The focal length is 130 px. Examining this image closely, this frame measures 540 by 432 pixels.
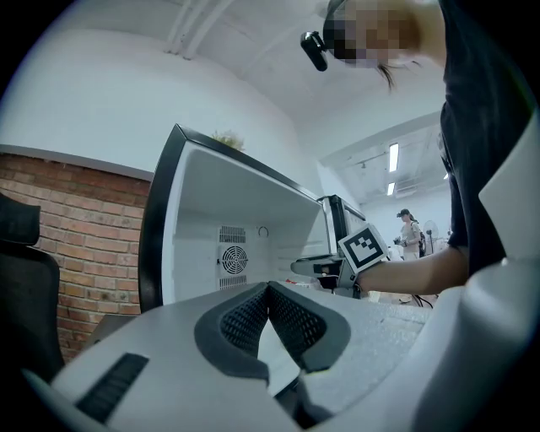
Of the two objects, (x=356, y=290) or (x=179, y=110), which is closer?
(x=356, y=290)

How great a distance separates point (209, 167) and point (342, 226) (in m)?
0.359

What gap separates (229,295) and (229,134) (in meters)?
0.495

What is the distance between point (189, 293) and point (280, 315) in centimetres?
29.3

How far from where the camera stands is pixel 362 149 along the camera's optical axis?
1.238m

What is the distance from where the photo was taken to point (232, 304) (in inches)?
2.59

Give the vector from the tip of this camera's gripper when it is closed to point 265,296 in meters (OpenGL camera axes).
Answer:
(-0.011, -0.011, 0.018)

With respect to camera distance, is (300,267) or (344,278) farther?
(300,267)

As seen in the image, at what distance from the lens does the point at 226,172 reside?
0.189 meters

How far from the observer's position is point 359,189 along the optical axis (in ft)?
11.960

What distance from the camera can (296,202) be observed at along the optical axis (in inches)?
12.79

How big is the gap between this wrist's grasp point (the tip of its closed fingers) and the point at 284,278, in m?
0.365

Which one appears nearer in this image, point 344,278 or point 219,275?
point 344,278

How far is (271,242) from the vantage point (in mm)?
483

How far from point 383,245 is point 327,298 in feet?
0.588

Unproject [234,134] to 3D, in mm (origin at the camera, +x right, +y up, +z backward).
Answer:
(-128, 301, -412)

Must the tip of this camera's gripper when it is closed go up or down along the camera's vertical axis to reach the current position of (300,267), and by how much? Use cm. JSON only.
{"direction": "down", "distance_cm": 5.6}

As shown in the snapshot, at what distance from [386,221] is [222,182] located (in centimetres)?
557.7

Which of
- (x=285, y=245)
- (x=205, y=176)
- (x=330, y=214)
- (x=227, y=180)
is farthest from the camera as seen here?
(x=285, y=245)

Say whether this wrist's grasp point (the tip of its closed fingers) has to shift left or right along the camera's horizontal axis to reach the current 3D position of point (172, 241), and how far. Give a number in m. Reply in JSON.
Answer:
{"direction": "left", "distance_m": 0.104}

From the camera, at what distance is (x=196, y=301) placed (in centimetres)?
6.5

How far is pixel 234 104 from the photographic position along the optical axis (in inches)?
37.20

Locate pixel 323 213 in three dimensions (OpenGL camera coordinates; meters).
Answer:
(0.169, 0.007, -0.376)

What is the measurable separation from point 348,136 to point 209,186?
1692mm

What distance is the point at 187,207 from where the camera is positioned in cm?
27.5

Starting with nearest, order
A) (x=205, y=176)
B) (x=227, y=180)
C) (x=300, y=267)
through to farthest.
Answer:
(x=205, y=176) → (x=227, y=180) → (x=300, y=267)

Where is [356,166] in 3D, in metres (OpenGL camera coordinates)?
(2.210, 1.258, -2.726)
